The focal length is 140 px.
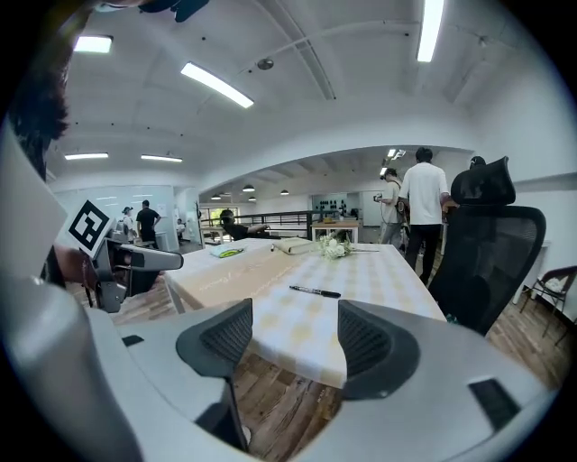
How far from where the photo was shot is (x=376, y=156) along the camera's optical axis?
3.884 m

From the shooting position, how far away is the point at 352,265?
0.514 m

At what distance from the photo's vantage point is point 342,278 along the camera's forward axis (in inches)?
16.55

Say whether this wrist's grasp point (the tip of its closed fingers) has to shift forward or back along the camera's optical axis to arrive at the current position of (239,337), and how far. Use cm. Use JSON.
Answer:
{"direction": "back", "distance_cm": 3.2}

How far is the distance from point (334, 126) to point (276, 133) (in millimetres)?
1406

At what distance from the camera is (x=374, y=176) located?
410.8cm

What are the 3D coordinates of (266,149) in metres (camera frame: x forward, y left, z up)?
(3.111, 0.627, 2.134)

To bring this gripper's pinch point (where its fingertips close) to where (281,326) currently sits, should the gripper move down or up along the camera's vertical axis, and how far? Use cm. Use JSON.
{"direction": "down", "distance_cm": 12.8}

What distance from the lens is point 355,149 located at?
2.232m

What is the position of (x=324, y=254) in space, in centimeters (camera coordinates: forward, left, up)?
(64.0, -15.7, -9.7)

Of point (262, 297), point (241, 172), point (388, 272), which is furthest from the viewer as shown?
point (241, 172)

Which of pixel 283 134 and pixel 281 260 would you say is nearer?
pixel 281 260

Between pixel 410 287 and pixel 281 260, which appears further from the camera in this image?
pixel 281 260

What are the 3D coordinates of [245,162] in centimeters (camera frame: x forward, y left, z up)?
(348.5, 127.8, 198.9)

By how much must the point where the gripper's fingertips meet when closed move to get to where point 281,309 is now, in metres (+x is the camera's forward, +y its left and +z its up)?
(0.186, 0.015, -0.121)

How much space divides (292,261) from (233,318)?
21.70 inches

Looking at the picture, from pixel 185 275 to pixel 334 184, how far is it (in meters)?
5.120

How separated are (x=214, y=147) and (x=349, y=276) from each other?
18.741ft

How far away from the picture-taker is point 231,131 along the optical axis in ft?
11.306

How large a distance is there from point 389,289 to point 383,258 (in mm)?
278

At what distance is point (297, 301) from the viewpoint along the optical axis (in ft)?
1.040

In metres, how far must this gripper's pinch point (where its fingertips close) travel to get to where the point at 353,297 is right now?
0.287

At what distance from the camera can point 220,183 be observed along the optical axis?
4.144 meters

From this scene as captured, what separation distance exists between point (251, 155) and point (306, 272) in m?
3.811

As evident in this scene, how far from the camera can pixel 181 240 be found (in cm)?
501.5

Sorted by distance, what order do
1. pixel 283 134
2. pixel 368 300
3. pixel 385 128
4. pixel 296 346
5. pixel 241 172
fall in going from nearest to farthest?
pixel 296 346, pixel 368 300, pixel 385 128, pixel 283 134, pixel 241 172
